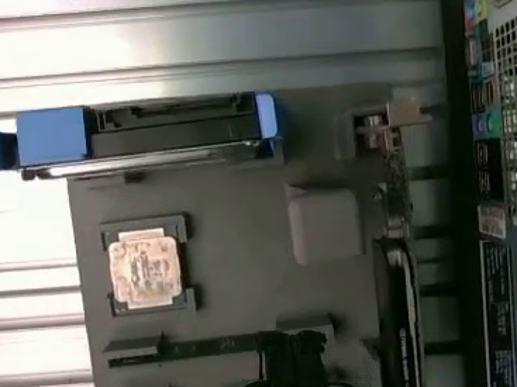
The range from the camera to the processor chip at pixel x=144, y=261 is 34.8 centimeters.
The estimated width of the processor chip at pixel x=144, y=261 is 4.4 centimeters.
